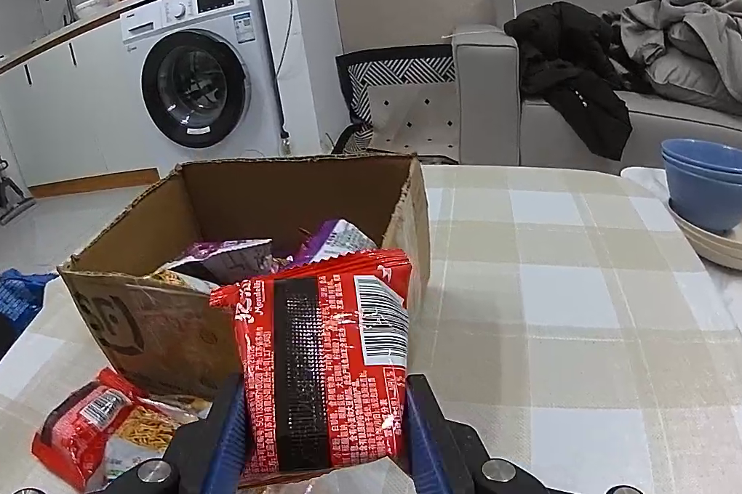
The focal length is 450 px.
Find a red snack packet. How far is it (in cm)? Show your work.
Position in the image: (325, 362)
Edge pixels: (244, 379), (407, 350)
Size in pixels = √((407 − 244)² + (379 − 350)²) = 166 px
Physical size ≈ 4.3 cm
Depth = focal length × physical size ÷ size in pixels = 450 × 4.3 ÷ 166 = 11.7 cm
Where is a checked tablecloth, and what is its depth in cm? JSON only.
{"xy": [557, 318], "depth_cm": 30.8}
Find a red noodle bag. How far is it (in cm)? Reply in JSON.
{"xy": [93, 423], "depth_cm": 24.9}
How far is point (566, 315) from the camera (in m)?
0.309
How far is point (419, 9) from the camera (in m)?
1.772
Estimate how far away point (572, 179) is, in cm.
49.7
